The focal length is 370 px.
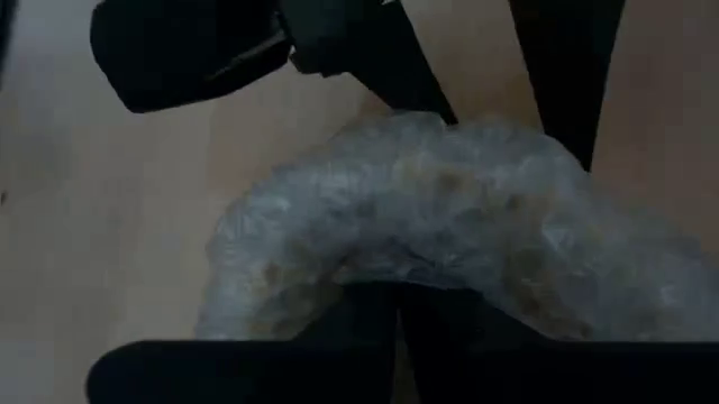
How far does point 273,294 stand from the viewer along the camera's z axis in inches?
3.75

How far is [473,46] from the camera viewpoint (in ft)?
0.520

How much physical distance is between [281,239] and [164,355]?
0.062 metres

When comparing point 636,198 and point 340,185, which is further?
point 636,198

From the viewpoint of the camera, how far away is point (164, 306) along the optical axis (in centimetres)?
16.8

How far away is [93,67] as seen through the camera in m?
0.185

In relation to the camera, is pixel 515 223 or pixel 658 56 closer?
pixel 515 223

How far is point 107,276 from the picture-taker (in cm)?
17.4

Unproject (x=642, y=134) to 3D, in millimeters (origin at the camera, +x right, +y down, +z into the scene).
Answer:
(113, -28, 144)

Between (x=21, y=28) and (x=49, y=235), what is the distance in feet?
0.368

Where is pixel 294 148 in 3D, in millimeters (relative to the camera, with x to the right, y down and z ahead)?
(-30, -25, 166)

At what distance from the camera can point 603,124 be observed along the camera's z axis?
0.147 m

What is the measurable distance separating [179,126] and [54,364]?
128 millimetres

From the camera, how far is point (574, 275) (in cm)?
8.9

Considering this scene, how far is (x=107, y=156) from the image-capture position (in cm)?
18.0

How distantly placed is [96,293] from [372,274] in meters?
0.159

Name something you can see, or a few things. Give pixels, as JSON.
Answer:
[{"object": "wrapped mug", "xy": [451, 235]}]

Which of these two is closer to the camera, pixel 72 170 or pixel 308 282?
pixel 308 282
